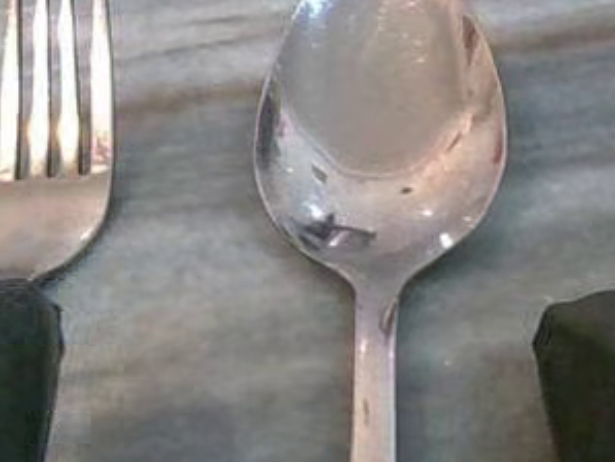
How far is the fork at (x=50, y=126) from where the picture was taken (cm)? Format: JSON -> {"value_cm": 15.7}
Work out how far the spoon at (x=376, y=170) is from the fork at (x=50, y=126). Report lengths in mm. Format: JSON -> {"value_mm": 69}
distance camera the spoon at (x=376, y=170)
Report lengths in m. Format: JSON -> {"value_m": 0.122}
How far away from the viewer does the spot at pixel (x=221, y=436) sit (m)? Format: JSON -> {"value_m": 0.105}
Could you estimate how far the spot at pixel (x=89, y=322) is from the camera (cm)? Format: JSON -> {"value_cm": 12.4}
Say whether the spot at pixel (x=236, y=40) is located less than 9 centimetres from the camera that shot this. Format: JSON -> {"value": false}
